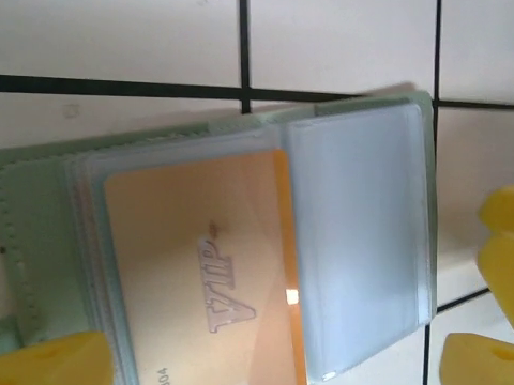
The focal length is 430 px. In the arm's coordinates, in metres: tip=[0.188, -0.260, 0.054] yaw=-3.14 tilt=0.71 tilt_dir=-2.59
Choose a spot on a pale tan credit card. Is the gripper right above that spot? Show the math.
Pale tan credit card: at (203, 241)
Going straight down, the gripper lands at: (201, 304)
Offset right in the image ≈ 0.002 m
Offset up in the image ≈ 0.019 m
Image right, in the arm's axes = (cos(yaw), sin(yaw)) = (cos(-3.14), sin(-3.14)) = (-1.000, -0.002)
Image up, in the arm's axes = (-sin(yaw), cos(yaw)) = (0.002, -1.000)
Move = offset right × image right + offset up × image up = 0.002 × (-1.000, -0.002) + 0.019 × (0.002, -1.000) = (-0.002, -0.019) m
Goal = tip + move = (0.188, -0.260) + (-0.002, -0.019) = (0.186, -0.279) m
Distance to move = √((-0.002)² + (-0.019)²) = 0.019 m
Lined up (within 0.02 m)? 0.019 < 0.02, so yes
